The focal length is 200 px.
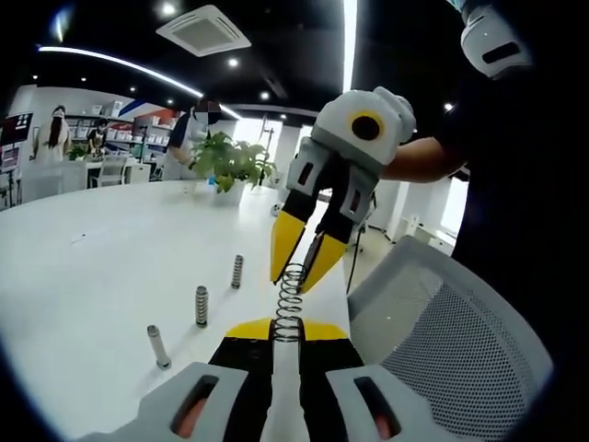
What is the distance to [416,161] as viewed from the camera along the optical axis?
0.286 meters

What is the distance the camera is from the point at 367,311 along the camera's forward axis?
306 mm

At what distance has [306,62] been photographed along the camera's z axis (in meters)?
2.487

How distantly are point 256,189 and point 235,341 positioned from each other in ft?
5.377

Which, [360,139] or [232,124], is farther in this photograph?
[232,124]

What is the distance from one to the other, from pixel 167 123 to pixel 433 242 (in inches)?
272.45

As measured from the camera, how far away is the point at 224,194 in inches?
31.87

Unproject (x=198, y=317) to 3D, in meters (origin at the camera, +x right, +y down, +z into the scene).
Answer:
(-0.113, 0.109, 0.202)

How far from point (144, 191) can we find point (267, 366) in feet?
3.436

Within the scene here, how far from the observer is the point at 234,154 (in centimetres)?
78.3

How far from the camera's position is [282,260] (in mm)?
128

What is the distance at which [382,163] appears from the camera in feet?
0.509

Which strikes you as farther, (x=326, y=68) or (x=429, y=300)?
(x=326, y=68)

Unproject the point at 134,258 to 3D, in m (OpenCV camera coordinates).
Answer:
(-0.297, 0.057, 0.279)

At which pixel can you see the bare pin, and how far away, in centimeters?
(158, 346), 11.9 centimeters

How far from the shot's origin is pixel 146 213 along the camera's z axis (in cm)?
50.8

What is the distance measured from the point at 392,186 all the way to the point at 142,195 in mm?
5588

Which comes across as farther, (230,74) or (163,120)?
(163,120)
